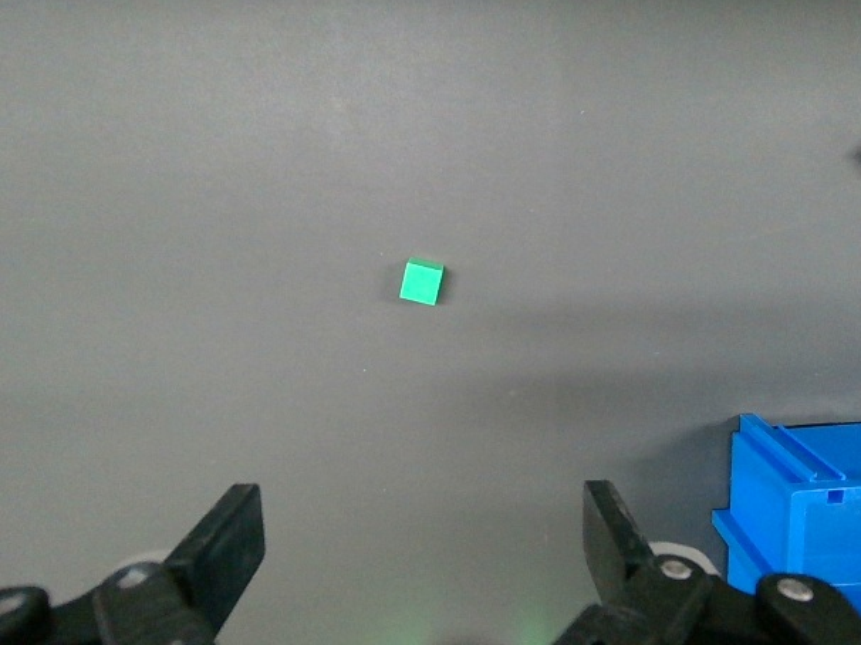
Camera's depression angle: 75°
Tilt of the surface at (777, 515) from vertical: 8°
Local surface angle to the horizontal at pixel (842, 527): 0°
